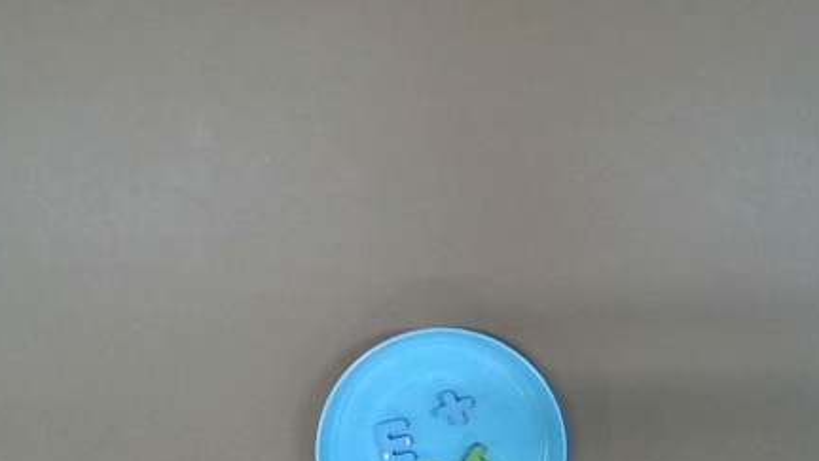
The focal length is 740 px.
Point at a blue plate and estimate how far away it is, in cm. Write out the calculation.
Pixel: (442, 433)
Edge pixels: (315, 451), (565, 451)
Size in pixels = 565 - 315 = 250 px
Actual size ≈ 19.9 cm
Depth = focal length · actual size / size in pixels = 740 · 19.9 / 250 = 58.9 cm
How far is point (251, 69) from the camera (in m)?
0.60
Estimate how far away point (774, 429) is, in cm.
61.3
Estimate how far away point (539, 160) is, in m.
0.60
